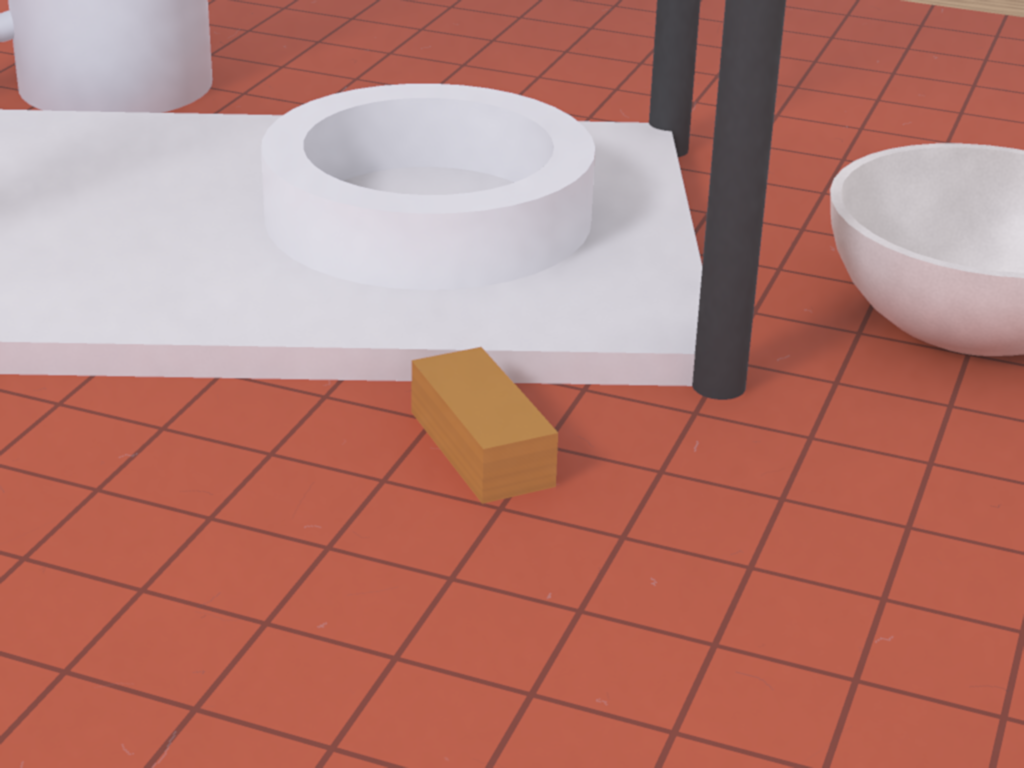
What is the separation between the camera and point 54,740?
14.48 inches

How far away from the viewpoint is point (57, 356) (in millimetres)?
492

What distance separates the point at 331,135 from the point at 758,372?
0.530ft

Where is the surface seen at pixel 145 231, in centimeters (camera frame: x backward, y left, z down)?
(-55.1, 11.1, -4.6)

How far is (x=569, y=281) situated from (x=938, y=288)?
106 mm

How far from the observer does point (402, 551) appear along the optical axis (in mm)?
428

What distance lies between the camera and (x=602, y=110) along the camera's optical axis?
67.3 centimetres

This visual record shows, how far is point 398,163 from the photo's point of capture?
1.955ft

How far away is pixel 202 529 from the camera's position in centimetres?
43.3

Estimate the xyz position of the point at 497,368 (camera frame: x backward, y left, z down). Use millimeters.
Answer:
(-472, 4, -4)

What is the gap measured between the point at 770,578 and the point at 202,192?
0.24 metres

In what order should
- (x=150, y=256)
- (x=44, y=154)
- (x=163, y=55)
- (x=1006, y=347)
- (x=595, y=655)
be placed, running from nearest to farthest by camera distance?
(x=595, y=655) < (x=1006, y=347) < (x=150, y=256) < (x=44, y=154) < (x=163, y=55)

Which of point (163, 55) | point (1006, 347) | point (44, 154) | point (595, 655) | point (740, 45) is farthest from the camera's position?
point (163, 55)

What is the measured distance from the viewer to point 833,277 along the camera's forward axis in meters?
0.56

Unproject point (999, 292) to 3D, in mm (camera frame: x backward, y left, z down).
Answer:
(-480, -128, -24)

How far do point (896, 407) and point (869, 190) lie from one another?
0.08 m

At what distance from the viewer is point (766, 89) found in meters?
0.45

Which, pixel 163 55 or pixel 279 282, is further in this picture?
pixel 163 55

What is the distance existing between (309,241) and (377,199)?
26 millimetres

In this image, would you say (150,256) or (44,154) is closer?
(150,256)

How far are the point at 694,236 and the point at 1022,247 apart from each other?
0.10 meters

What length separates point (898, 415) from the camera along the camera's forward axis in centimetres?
48.8

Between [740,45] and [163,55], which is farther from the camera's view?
[163,55]
